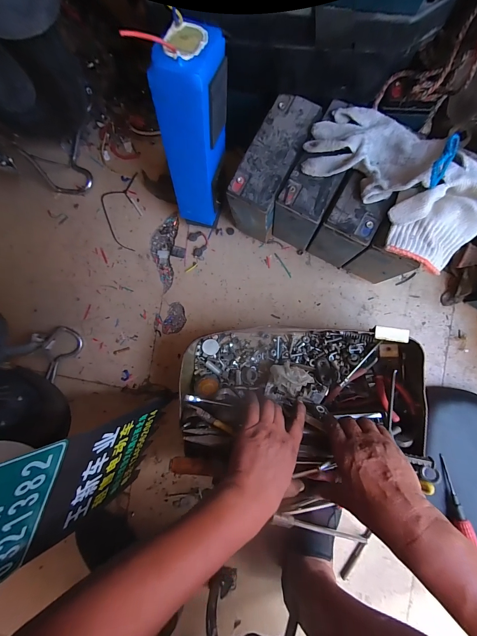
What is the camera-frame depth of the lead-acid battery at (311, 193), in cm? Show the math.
Edges: (348, 104), (278, 239)
True span across the view ≈ 27.4 cm
Span in the image = sqrt((348 - 278)^2 + (239 - 104)^2) = 152 px
Focal length ≈ 270 px
Distance from the camera = focal length * true span / span in the image = 270 * 27.4 / 152 = 48.7 cm
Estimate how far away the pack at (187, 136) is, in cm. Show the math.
Edges: (187, 21), (187, 222)
True span across the view ≈ 31.9 cm
Span in the image = 222 - 21 = 201 px
Distance from the camera = focal length * true span / span in the image = 270 * 31.9 / 201 = 42.9 cm
